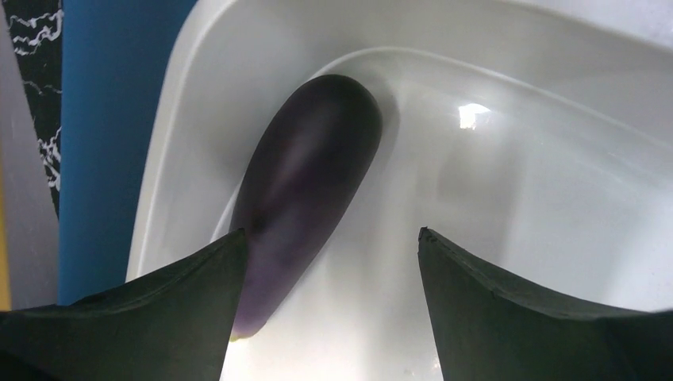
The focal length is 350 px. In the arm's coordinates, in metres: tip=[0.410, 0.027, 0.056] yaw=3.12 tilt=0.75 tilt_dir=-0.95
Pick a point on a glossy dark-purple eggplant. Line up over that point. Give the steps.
Glossy dark-purple eggplant: pixel (305, 182)
Going straight down, the gripper lands at: (368, 210)
Gap right in the image ≈ -0.012 m
Gap up in the image ≈ 0.024 m
Image right, in the arm's axes = (cos(yaw), sin(yaw)) = (cos(3.12), sin(3.12)) = (-1.000, 0.022)
Image up, in the arm's axes = (-sin(yaw), cos(yaw)) = (-0.022, -1.000)
Move = gap right × image right + gap up × image up = -0.012 × (-1.000, 0.022) + 0.024 × (-0.022, -1.000) = (0.011, -0.024) m
Target = tip + move = (0.410, 0.027) + (0.011, -0.024) = (0.421, 0.003) m
Distance to move = √(0.011² + (-0.024)²) = 0.026 m
Lined up before the move (within 0.02 m)? 0.026 ≥ 0.02, so no
